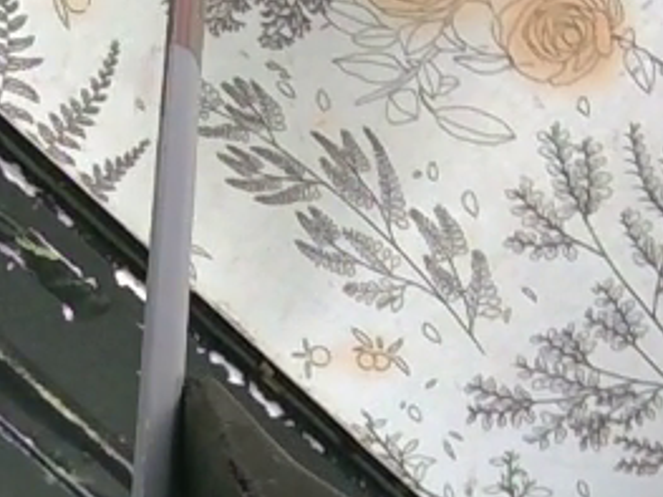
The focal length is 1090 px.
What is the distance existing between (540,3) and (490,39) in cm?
1.5

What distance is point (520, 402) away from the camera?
318 millimetres

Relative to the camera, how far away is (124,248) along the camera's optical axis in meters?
0.30

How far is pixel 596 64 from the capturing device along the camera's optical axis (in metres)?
0.30

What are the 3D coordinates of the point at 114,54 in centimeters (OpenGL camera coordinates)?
(-5.9, 5.3, -29.4)

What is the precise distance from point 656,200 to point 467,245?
0.157ft

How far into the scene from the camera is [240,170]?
30.2cm

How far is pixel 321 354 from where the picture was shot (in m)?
0.31

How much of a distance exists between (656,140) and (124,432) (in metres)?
0.16

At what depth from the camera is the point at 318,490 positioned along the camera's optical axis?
10.3 centimetres

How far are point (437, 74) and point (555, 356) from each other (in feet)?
0.27

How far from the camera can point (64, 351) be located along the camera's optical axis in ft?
1.01

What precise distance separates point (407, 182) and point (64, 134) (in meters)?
0.09

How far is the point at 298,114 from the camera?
300 mm

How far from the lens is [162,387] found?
0.13 meters

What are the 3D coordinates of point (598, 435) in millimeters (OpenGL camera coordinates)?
(70, -51, -321)

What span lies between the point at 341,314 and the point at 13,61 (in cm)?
11.5

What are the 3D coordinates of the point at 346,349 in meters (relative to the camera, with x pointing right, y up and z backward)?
(0.003, -0.028, -0.313)
